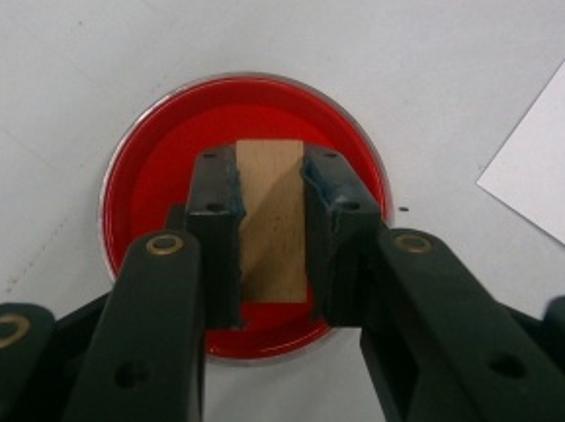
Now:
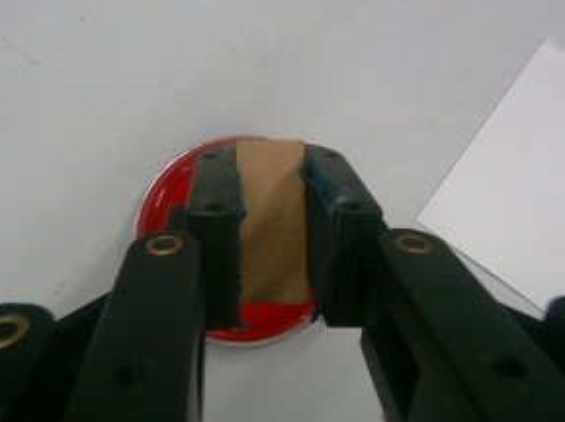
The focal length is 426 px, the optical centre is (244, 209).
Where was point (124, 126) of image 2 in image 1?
[80, 60]
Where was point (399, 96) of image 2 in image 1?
[459, 8]
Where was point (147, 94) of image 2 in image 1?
[109, 14]
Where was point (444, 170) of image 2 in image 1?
[517, 114]
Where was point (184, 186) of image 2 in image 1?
[165, 147]
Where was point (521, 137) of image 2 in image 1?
out of view
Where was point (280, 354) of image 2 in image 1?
[298, 361]
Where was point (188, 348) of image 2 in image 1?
on the gripper
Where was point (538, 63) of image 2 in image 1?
out of view
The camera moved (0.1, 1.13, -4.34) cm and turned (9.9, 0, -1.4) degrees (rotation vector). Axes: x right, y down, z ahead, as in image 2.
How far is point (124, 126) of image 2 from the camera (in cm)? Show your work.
Match in image 1: (80, 60)
Lens distortion: small
Corrected for the turn = (80, 60) rotated by (-9.9, 0, 1.4) degrees = (90, 135)
Shift in x = 90 - 124 = -34 px
Pixels from centre = 90 - 244 = -154 px
Depth = (focal length * move right - pixels from centre * move ahead) / shift = (426 * 0.1 - (-154) * (-4.34)) / (-34) = (42.6 - 668.36) / (-34) = -625.76 / (-34) = 18.4 cm
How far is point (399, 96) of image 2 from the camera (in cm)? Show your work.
Match in image 1: (459, 8)
Lens distortion: small
Corrected for the turn = (459, 8) rotated by (-9.9, 0, 1.4) degrees = (450, 97)
Shift in x = 450 - 399 = 51 px
Pixels from centre = 450 - 244 = 206 px
Depth = (focal length * move right - pixels from centre * move ahead) / shift = (426 * 0.1 - 206 * (-4.34)) / 51 = (42.6 - (-894.04)) / 51 = 936.64 / 51 = 18.4 cm
